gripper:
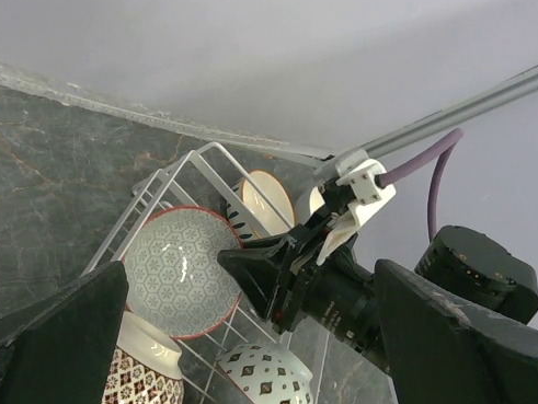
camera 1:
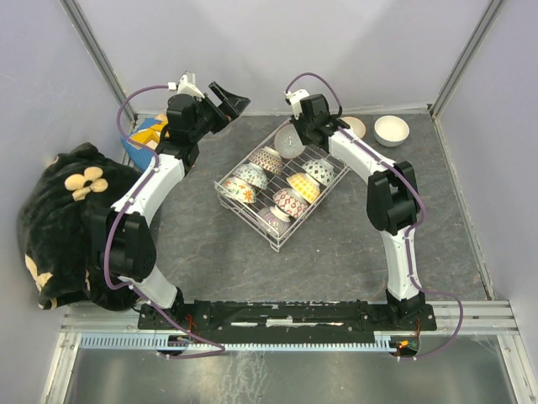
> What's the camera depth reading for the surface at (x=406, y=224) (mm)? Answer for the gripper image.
~849 millimeters
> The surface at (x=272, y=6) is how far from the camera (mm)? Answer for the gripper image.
~396 millimeters
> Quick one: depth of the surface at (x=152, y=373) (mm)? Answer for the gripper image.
~273 millimeters
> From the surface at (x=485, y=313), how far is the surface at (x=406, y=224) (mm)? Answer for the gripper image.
~785 millimeters
